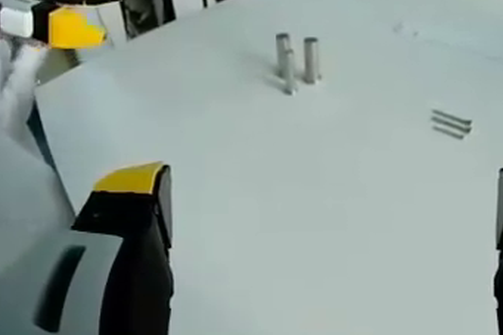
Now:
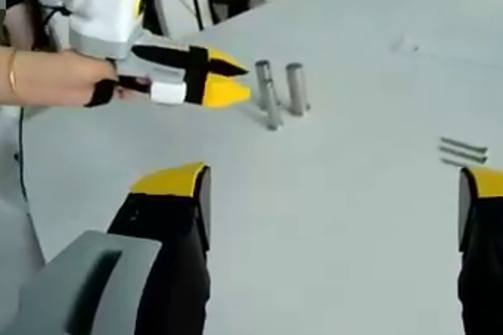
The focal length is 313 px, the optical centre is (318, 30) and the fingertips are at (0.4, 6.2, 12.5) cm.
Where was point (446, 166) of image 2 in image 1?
[437, 133]
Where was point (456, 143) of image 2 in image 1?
[446, 115]
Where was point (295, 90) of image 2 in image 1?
[310, 61]
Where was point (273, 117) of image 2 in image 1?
[290, 83]
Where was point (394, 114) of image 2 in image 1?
[394, 88]
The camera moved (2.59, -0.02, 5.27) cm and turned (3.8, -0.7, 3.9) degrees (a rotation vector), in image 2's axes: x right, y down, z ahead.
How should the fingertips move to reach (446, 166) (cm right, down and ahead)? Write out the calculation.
Same point in image 1: (437, 133)
Lens distortion: too large to triangulate
Depth ≈ 26.8 cm
Right of the camera ≈ 12.6 cm
Down from the camera ≈ 13.3 cm
Offset = (right, down, depth) - fingertips = (12.6, 13.3, 26.8) - (0.4, 6.2, 12.5) = (12.2, 7.1, 14.3) cm
Between the fingers? no
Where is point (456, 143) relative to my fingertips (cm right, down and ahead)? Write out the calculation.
Same point in image 1: (446, 115)
Lens distortion: too large to triangulate
Depth ≈ 29.4 cm
Right of the camera ≈ 14.7 cm
Down from the camera ≈ 12.0 cm
Offset = (right, down, depth) - fingertips = (14.7, 12.0, 29.4) - (0.4, 6.2, 12.5) = (14.3, 5.8, 16.9) cm
Between the fingers? no
